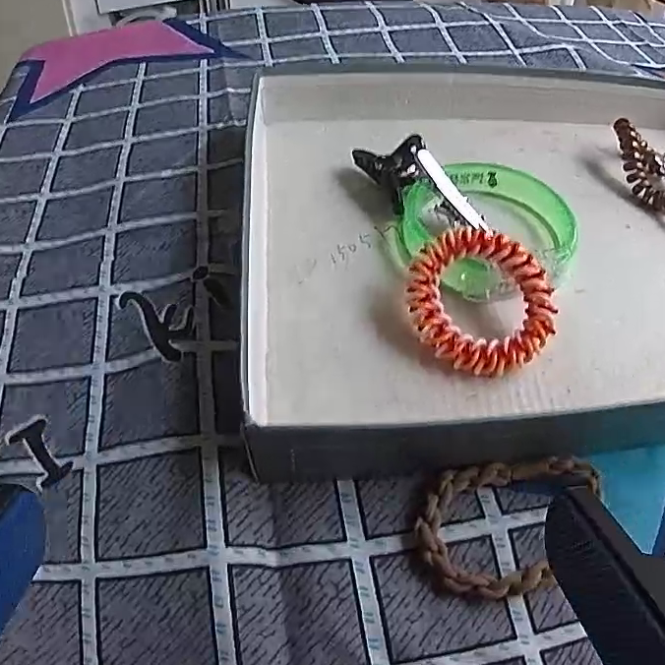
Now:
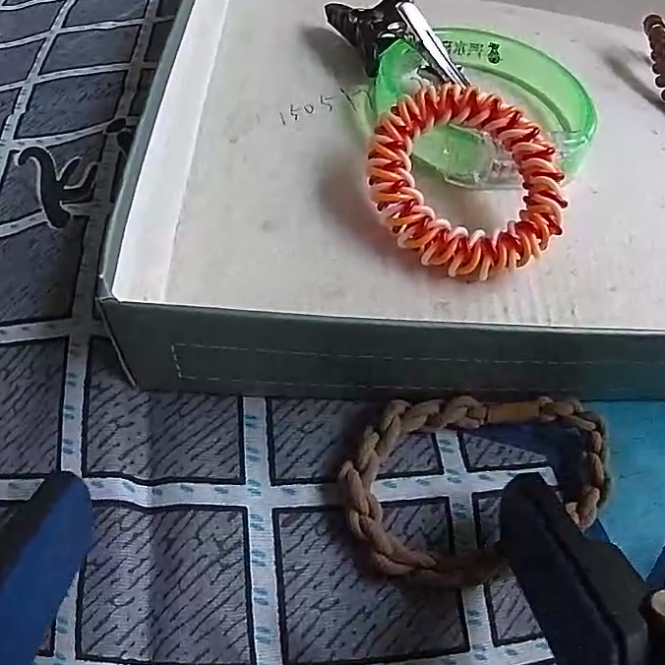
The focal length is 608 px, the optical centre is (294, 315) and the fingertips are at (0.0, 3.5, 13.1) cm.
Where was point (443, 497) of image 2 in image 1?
[487, 534]
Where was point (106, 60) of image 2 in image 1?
[175, 209]
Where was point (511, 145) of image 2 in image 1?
[512, 269]
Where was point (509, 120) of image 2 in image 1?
[510, 251]
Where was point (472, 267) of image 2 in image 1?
[492, 368]
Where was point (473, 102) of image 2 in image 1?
[482, 240]
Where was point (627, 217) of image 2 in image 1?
[607, 306]
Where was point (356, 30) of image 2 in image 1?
[381, 174]
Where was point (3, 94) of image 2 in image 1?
[89, 242]
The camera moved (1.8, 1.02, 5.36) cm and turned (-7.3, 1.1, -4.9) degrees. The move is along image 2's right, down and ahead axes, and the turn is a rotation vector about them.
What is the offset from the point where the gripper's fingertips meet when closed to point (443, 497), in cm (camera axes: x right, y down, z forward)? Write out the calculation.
Match in image 1: (487, 534)
Lens distortion: too large to triangulate
Estimated depth ≈ 12.3 cm
Right of the camera ≈ 3.2 cm
Down from the camera ≈ 3.9 cm
From the fingertips = (right, down, depth) - fingertips = (3.2, 3.9, 12.3) - (0.0, 3.5, 13.1) = (3.2, 0.4, -0.8) cm
Would the fingertips close on that exact spot? maybe
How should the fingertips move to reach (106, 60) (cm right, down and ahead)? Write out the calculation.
Match in image 1: (175, 209)
Lens distortion: too large to triangulate
Estimated depth ≈ 21.2 cm
Right of the camera ≈ -7.2 cm
Down from the camera ≈ -9.9 cm
From the fingertips = (right, down, depth) - fingertips = (-7.2, -9.9, 21.2) - (0.0, 3.5, 13.1) = (-7.2, -13.4, 8.1) cm
Would the fingertips close on that exact spot? no
